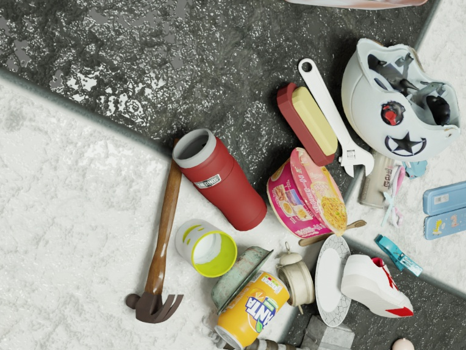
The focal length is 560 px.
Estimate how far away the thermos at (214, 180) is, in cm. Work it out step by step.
Edges: (182, 136), (261, 221)
Actual size across the line of sight ≈ 20.7 cm
Apparent size = √((261 − 182)² + (221 − 136)²) = 116 px
Depth = focal length × actual size / apparent size = 560 × 20.7 / 116 = 99.9 cm
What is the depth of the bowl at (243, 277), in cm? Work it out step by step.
Edges: (273, 250), (216, 313)
Actual size across the line of sight ≈ 15.6 cm
Apparent size = √((273 − 216)² + (313 − 250)²) = 85 px
Depth = focal length × actual size / apparent size = 560 × 15.6 / 85 = 102.8 cm
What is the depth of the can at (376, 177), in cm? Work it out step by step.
Edges: (384, 156), (370, 207)
Actual size across the line of sight ≈ 11.3 cm
Apparent size = √((384 − 370)² + (207 − 156)²) = 53 px
Depth = focal length × actual size / apparent size = 560 × 11.3 / 53 = 119.4 cm
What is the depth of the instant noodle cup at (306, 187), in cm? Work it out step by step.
Edges: (275, 171), (344, 231)
Actual size across the line of sight ≈ 17.4 cm
Apparent size = √((344 − 275)² + (231 − 171)²) = 91 px
Depth = focal length × actual size / apparent size = 560 × 17.4 / 91 = 107.1 cm
